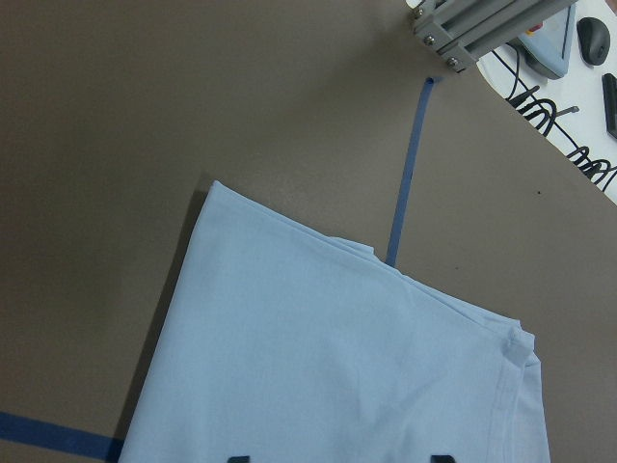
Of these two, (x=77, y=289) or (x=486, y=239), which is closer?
(x=77, y=289)

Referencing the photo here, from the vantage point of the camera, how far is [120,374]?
0.720 feet

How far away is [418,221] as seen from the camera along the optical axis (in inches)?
14.37

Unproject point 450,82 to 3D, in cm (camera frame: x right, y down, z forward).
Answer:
(13.5, -14.5, 42.7)

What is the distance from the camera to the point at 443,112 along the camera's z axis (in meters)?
0.413

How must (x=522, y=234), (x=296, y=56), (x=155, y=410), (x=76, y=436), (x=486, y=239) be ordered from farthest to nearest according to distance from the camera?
1. (x=522, y=234)
2. (x=486, y=239)
3. (x=296, y=56)
4. (x=155, y=410)
5. (x=76, y=436)

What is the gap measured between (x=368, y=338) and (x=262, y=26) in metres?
0.229

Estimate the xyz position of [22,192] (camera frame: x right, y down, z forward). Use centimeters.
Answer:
(-13.5, -2.0, 21.1)

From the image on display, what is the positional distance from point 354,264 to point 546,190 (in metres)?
0.299

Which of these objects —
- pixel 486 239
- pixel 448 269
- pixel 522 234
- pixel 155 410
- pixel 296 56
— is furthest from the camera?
pixel 522 234

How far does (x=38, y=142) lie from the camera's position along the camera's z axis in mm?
219

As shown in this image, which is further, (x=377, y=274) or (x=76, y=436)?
(x=377, y=274)

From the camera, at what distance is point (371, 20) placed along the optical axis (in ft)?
1.246

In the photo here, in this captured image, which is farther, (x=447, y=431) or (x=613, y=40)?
(x=613, y=40)

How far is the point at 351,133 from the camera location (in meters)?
0.341

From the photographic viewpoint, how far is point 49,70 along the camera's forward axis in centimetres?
22.8

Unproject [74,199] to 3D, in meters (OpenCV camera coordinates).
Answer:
(-0.117, -0.017, 0.223)

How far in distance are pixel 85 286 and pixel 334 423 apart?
6.63 inches

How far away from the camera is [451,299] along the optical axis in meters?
0.368

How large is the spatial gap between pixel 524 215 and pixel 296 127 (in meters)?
0.279

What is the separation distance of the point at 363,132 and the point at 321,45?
2.87 inches

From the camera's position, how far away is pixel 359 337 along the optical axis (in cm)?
30.6

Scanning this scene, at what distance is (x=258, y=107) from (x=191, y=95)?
0.046m
